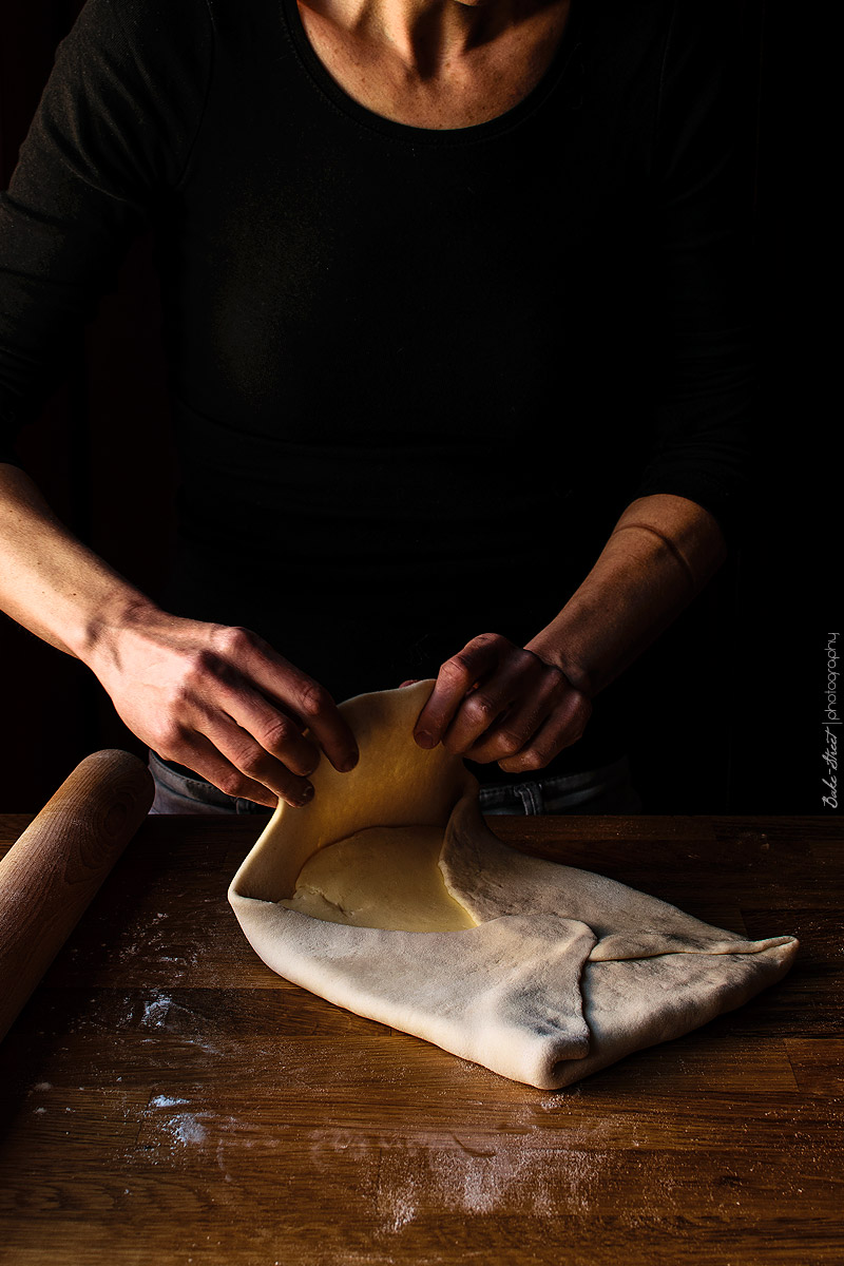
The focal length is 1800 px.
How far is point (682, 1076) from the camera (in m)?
1.00
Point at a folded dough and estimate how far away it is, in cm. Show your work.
Position in the image: (521, 909)
Edges: (264, 833), (708, 1019)
Size in pixels = sqrt((708 - 264)^2 + (1019 - 833)^2) = 481 px
Physical size: about 29.0 cm
Distance = focal length * physical size / size in pixels = 1800 * 29.0 / 481 = 108.5 cm
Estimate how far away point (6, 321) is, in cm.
121.7
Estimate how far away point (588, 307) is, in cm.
128.9
